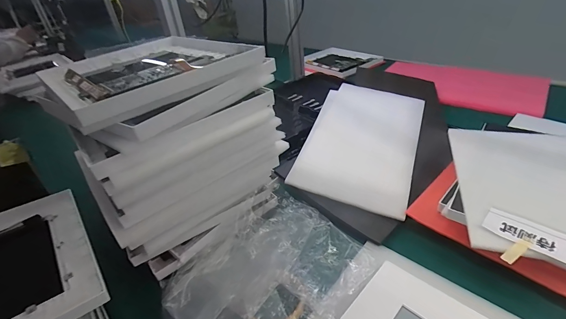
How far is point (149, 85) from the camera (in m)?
0.468
